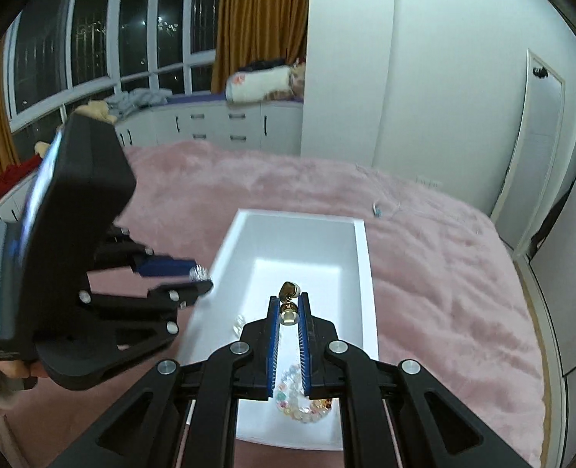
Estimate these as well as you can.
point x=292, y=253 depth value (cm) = 38
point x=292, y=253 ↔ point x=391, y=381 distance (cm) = 32
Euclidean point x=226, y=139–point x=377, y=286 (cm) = 162
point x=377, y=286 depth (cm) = 35
